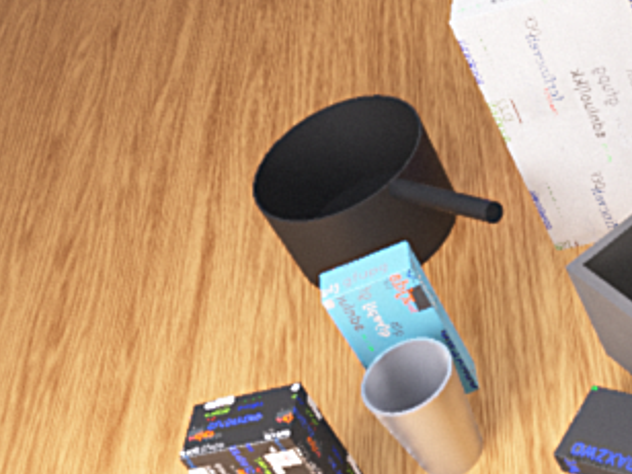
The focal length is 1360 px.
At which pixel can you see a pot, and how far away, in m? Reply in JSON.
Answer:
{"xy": [347, 173], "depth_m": 1.597}

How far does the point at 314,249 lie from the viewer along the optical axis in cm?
143.6

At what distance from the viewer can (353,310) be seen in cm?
122.0

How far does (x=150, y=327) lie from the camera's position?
1.591 meters

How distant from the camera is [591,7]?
3.830 feet

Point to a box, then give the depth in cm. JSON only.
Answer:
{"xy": [620, 440], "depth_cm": 114.3}

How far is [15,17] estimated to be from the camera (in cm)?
239.6

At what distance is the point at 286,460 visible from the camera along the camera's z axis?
1.135m

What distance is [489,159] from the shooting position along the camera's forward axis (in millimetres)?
1537

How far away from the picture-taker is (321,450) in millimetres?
1162
